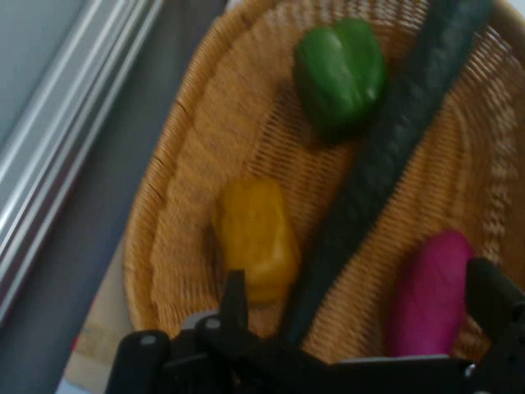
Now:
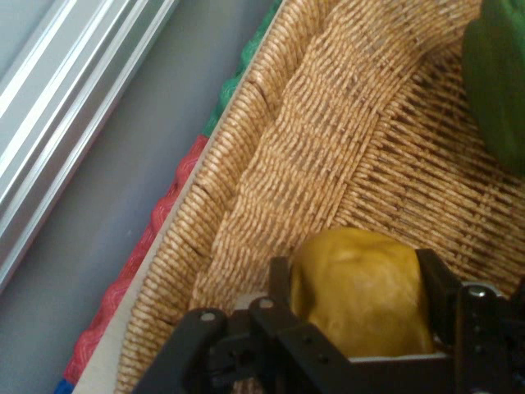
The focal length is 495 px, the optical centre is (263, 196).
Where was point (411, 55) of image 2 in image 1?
[272, 87]
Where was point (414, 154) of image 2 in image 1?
[280, 141]
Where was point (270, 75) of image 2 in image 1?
[187, 99]
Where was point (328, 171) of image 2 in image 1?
[231, 156]
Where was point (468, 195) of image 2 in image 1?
[310, 158]
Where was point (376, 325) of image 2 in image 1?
[254, 212]
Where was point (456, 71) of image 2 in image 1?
[297, 94]
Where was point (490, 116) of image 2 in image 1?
[311, 111]
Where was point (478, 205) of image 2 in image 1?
[316, 162]
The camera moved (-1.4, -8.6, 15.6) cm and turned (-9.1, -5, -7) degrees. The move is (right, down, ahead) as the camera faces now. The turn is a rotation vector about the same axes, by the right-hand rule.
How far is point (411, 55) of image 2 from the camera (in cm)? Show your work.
In image 1: (272, 87)
Lens distortion: small
Corrected for the turn = (272, 87) rotated by (9.1, 5, 7) degrees = (336, 5)
Shift in x = 336 − 411 = -75 px
Pixels from centre = 336 − 263 = 73 px
Depth = (focal length × move right − pixels from centre × move ahead) / shift = (495 × (-1.4) − 73 × 15.6) / (-75) = (-693 − 1138.8) / (-75) = -1831.8 / (-75) = 24.4 cm
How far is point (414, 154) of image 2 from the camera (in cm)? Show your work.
In image 1: (280, 141)
Lens distortion: small
Corrected for the turn = (280, 141) rotated by (9.1, 5, 7) degrees = (336, 64)
Shift in y = 64 − 154 = -90 px
Pixels from centre = 64 − 196 = -132 px
Depth = (focal length × move down − pixels from centre × move ahead) / shift = (495 × (-8.6) − (-132) × 15.6) / (-90) = (-4257 − (-2059.2)) / (-90) = -2197.8 / (-90) = 24.4 cm
